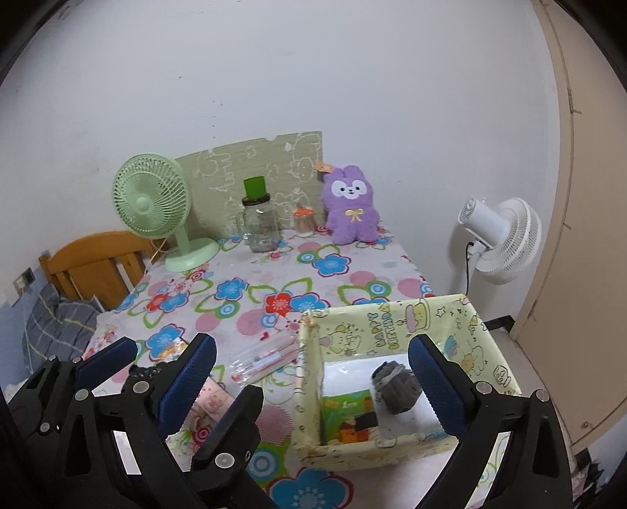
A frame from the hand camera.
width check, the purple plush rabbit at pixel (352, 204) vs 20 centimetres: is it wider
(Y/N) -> N
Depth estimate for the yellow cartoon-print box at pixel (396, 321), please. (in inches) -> Roughly 10.2 inches
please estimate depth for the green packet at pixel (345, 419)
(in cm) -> Roughly 20.4 centimetres
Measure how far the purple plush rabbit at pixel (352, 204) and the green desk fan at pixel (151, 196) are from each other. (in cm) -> Roughly 47.3 centimetres
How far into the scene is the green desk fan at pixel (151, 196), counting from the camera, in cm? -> Roughly 42.7 centimetres
